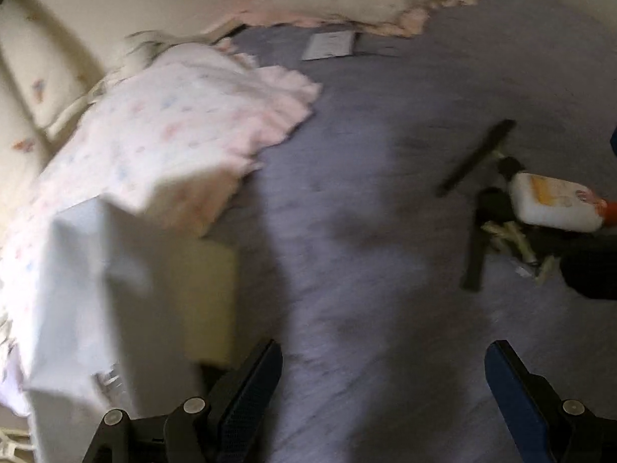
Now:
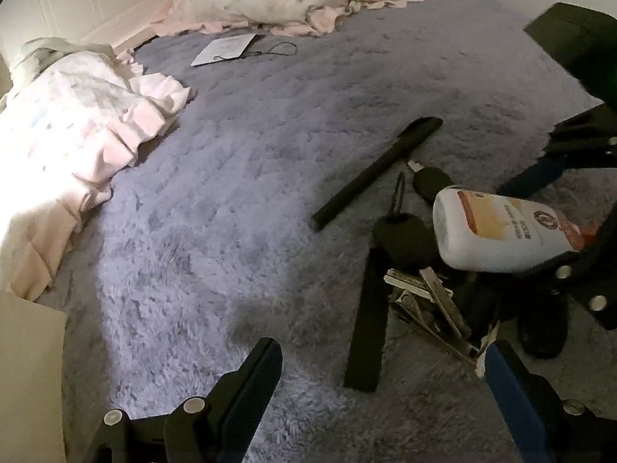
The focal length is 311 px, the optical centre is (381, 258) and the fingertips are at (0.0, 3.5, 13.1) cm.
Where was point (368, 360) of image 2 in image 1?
[475, 274]
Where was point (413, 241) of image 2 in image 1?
[500, 205]
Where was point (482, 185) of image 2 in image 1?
[543, 169]
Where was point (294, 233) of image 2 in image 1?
[426, 197]
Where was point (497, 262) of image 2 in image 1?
[551, 221]
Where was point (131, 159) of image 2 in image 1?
[284, 139]
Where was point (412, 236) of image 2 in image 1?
[500, 202]
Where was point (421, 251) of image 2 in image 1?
[506, 211]
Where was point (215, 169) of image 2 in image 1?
[363, 151]
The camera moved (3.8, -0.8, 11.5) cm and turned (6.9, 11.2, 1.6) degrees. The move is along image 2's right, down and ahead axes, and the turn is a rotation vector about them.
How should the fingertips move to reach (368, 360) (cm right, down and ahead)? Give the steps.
Match in image 1: (475, 274)
Lens distortion: too large to triangulate
Estimated depth ≈ 15.1 cm
Right of the camera ≈ -0.7 cm
Down from the camera ≈ 5.2 cm
From the fingertips = (right, down, depth) - fingertips = (-0.7, 5.2, 15.1) - (0.0, 3.5, 13.1) = (-0.7, 1.7, 2.0) cm
Would closing now pinch that exact spot? no
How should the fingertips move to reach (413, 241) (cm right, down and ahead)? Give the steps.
Match in image 1: (500, 205)
Lens distortion: too large to triangulate
Estimated depth ≈ 17.4 cm
Right of the camera = (x - centre x) × depth / focal length = (413 - 381) × 17.4 / 311 = 1.8 cm
Down from the camera = (y - centre y) × depth / focal length = (241 - 258) × 17.4 / 311 = -1.0 cm
From the fingertips = (right, down, depth) - fingertips = (1.8, -1.0, 17.4) - (0.0, 3.5, 13.1) = (1.8, -4.5, 4.3) cm
Would closing now pinch that exact spot? no
